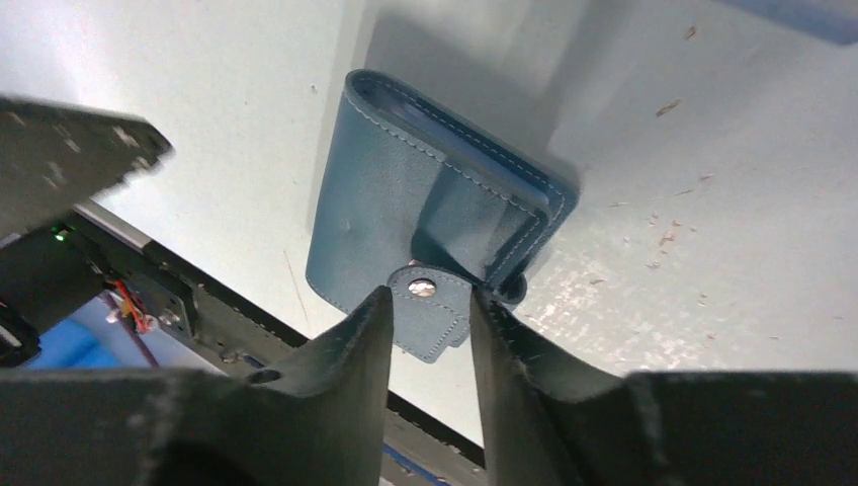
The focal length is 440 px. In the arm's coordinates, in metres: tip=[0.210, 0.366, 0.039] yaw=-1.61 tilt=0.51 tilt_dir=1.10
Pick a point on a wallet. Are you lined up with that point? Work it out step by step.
Wallet: pixel (442, 212)
Going straight down, the gripper lands at: (440, 282)
Offset right in the image ≈ 0.000 m
Offset up in the image ≈ 0.029 m
Image right, in the arm's axes = (cos(yaw), sin(yaw)) = (cos(-1.61), sin(-1.61)) = (-0.039, -0.999)
Image up, in the arm's axes = (-sin(yaw), cos(yaw)) = (0.999, -0.039)
Move = offset right · image right + offset up · image up = 0.000 · (-0.039, -0.999) + 0.029 · (0.999, -0.039) = (0.029, -0.001) m
Goal = tip + move = (0.210, 0.366) + (0.029, -0.001) = (0.239, 0.365) m
Length of the move = √(0.029² + (-0.001)²) = 0.029 m
Lined up (within 0.02 m)? 0.029 ≥ 0.02, so no
